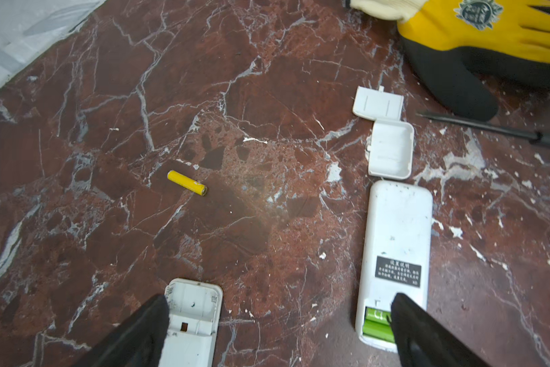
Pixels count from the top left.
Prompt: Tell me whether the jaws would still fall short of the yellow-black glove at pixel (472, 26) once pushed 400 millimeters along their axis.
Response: nope

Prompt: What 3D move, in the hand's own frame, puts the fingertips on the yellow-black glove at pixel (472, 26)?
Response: right 191 millimeters / up 112 millimeters / forward 195 millimeters

